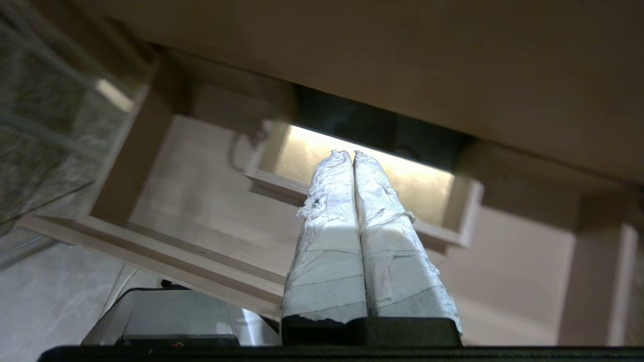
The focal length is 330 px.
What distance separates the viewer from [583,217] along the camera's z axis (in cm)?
63.3

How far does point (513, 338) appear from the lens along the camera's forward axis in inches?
24.05

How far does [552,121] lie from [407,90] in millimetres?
185

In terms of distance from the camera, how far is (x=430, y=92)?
1.424 feet

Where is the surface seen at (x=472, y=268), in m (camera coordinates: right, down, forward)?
(0.290, 0.171, 0.638)

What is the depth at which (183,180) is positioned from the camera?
2.251 ft

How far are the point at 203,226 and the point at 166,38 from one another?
1.160 feet

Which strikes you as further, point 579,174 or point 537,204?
point 537,204

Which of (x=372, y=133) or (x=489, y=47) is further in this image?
(x=372, y=133)

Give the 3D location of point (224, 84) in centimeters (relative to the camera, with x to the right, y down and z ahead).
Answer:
(-21.4, -20.8, 69.8)

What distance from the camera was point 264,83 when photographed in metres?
0.629

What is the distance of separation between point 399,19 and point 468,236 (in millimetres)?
374

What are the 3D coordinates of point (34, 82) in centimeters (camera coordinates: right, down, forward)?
(-48.3, -16.5, 54.2)

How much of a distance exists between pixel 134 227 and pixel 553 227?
32.80 inches

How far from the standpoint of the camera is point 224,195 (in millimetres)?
678

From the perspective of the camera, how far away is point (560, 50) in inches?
11.37

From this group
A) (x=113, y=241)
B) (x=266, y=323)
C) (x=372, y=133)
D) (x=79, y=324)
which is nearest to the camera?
(x=113, y=241)

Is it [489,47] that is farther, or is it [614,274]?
[614,274]

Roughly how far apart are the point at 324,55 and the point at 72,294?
933 mm

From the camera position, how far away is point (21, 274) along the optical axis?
88.0 centimetres

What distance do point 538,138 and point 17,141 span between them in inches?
51.18

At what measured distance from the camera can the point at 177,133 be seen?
2.317 ft

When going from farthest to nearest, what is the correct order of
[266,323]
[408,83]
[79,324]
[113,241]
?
[79,324], [266,323], [113,241], [408,83]
